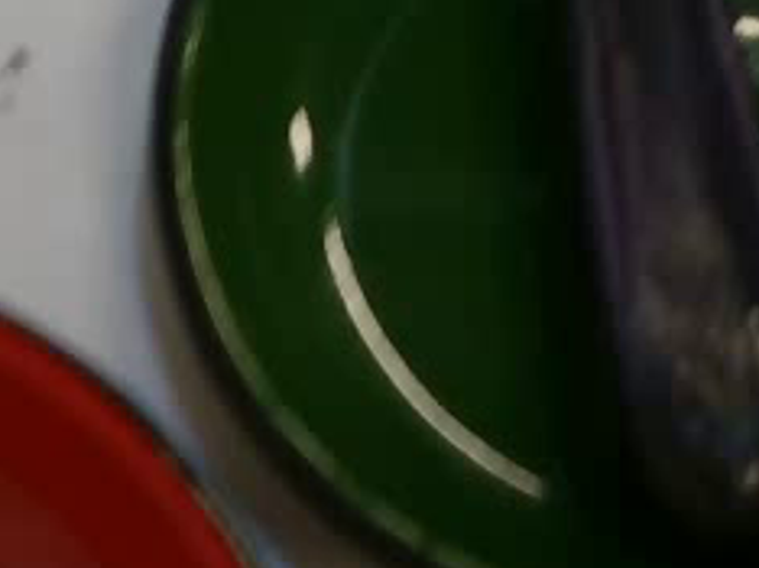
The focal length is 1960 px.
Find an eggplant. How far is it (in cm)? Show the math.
Position in the image: (708, 326)
Edges: (580, 112), (748, 80)
Size in pixels = sqrt((748 - 580)**2 + (112 - 80)**2) = 171 px
Real size ~ 3.1 cm
Depth = focal length * real size / size in pixels = 1960 * 3.1 / 171 = 35.5 cm
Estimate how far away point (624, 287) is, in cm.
34.5
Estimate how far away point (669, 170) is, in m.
0.349
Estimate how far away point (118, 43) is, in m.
0.424
